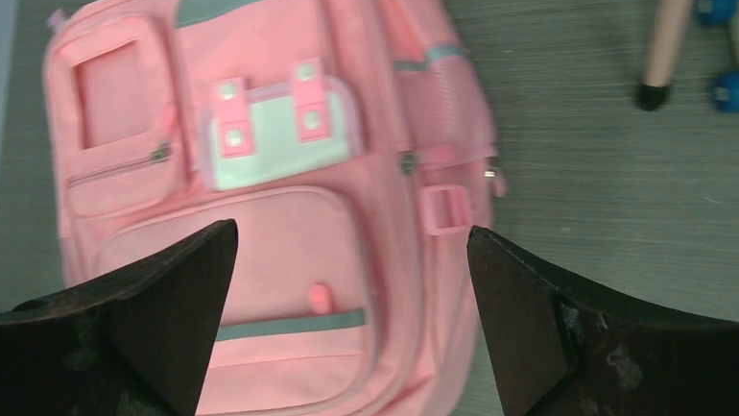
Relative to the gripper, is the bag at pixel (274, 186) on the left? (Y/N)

Y.

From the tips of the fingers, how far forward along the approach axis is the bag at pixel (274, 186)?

About 102 mm, forward only.

